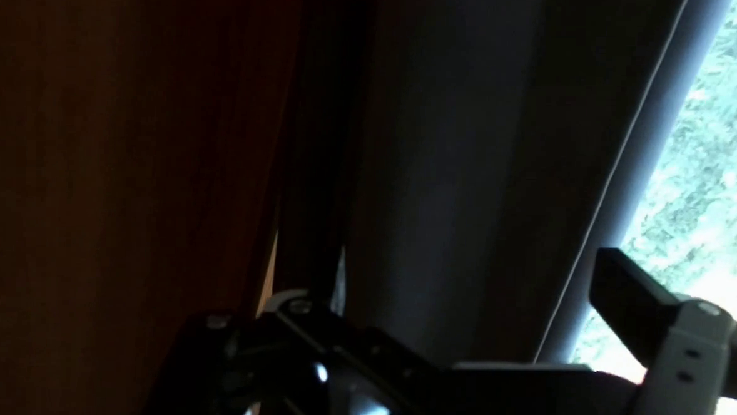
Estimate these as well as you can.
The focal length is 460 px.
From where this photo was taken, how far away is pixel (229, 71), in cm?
48.7 cm, roughly.
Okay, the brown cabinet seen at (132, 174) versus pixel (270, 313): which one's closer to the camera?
Should be pixel (270, 313).
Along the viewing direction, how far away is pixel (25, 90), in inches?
Pixel (25, 90) sits about 16.3 in away.
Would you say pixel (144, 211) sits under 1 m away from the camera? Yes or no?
yes
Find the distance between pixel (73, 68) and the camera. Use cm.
Maybe 41.9 cm.
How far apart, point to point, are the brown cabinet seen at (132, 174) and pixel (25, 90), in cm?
Close to 11.8 cm.
